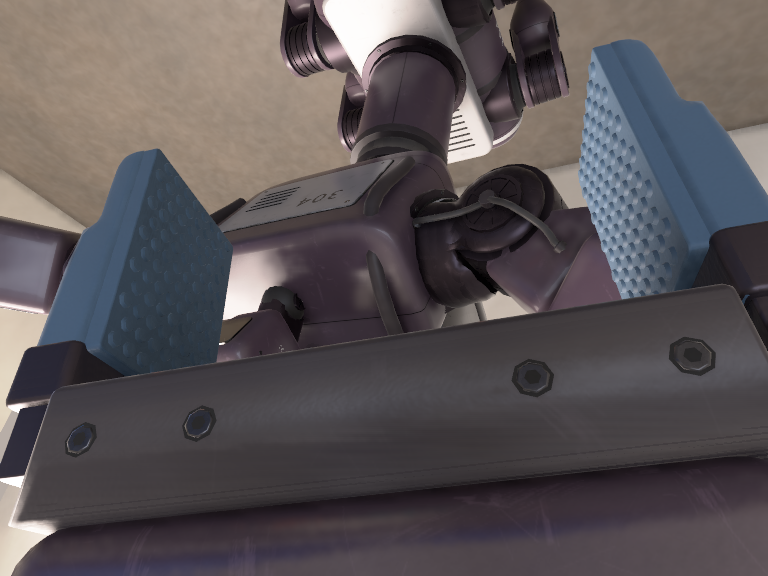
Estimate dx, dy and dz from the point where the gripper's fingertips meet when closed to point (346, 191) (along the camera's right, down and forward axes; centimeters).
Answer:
(-4.0, -7.5, 44.3)

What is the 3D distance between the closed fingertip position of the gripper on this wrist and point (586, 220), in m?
0.342

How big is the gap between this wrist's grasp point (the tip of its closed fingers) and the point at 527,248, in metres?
0.344

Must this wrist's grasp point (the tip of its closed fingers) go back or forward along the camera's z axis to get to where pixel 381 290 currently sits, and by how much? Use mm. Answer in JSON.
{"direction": "forward", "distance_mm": 371}

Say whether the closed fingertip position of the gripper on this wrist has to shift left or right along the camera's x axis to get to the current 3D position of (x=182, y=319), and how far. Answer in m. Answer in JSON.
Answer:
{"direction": "left", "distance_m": 0.044}

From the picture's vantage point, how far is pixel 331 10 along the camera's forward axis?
89.0cm

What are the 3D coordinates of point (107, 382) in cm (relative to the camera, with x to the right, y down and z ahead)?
(-4.0, 1.4, 7.7)

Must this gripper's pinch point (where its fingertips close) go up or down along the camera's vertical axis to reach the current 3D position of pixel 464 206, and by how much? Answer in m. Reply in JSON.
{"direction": "up", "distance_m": 0.046}

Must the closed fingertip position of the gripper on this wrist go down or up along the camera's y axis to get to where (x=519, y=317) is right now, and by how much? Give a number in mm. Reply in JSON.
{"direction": "down", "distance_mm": 34}

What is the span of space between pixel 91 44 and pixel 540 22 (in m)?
1.512

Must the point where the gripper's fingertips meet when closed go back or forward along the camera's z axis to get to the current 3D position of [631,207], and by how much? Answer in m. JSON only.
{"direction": "back", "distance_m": 0.031}

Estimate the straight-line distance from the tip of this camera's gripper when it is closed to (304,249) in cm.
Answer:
39.8

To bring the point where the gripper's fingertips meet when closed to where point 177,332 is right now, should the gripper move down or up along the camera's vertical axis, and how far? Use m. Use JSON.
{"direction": "down", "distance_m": 0.040}

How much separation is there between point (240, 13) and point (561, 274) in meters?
1.532

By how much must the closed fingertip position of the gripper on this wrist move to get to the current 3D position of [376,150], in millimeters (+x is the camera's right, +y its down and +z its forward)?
(-11, -182, 685)

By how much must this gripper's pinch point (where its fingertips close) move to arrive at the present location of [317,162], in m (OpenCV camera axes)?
(-0.263, -0.468, 1.961)

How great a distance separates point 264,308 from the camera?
545mm

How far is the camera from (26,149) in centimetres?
229.7

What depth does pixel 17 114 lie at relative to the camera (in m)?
2.114

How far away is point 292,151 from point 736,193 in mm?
2087
